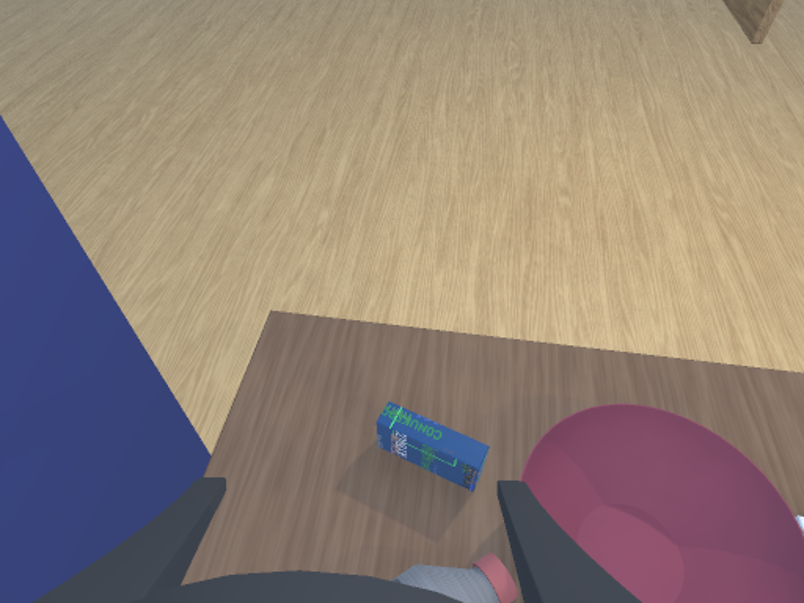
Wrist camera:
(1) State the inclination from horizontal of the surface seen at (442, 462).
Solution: 90°.
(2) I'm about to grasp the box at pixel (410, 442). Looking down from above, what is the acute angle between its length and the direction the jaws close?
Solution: 26°.
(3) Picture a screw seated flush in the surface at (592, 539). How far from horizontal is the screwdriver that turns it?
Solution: 90°.
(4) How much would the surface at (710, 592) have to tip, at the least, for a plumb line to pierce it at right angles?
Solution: 38°.
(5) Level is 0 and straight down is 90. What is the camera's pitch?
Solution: 49°.
